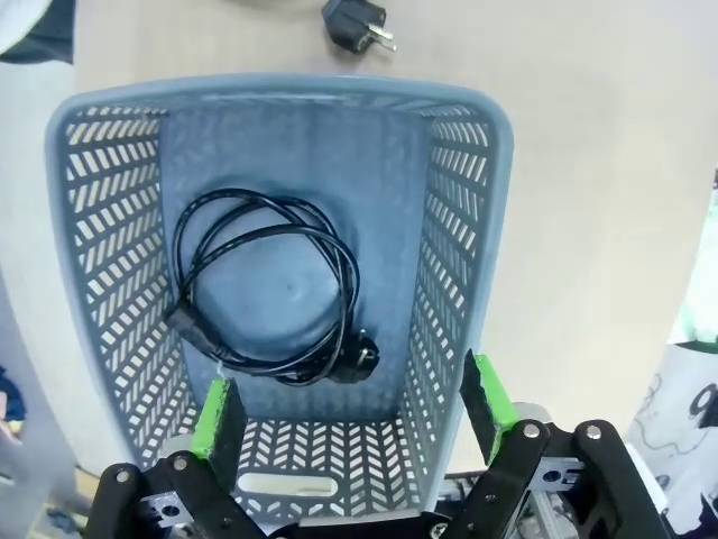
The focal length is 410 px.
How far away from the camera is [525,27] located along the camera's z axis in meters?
0.25

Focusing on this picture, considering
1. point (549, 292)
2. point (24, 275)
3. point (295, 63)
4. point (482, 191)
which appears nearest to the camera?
point (482, 191)

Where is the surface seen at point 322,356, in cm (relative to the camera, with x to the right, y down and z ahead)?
(-3.2, 6.7, 33.5)

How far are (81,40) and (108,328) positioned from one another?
0.760 feet

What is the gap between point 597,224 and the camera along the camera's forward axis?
313 millimetres

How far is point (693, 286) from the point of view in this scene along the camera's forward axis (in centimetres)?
48.8

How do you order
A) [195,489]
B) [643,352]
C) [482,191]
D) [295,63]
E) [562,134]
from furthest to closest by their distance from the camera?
[643,352], [562,134], [295,63], [482,191], [195,489]

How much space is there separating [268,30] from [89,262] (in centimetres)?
19.3

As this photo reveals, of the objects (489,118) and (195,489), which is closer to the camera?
(195,489)

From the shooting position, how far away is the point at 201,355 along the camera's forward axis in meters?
0.34

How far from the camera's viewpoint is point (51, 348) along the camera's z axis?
4.588 ft

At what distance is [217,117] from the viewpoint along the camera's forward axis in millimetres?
264

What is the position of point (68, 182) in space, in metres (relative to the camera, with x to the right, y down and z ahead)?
(-0.151, -0.048, 0.169)

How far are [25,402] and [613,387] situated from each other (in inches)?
95.42

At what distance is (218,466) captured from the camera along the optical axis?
0.322 ft

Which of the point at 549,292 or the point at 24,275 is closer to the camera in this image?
the point at 549,292

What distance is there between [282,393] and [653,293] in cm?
38.7

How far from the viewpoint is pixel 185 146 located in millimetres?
272

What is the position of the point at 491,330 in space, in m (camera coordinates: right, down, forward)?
(0.118, 0.049, 0.351)

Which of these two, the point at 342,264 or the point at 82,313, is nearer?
the point at 82,313

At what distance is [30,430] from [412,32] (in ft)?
8.47

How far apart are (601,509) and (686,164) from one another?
371 mm

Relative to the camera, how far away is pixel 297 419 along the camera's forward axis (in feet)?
1.24
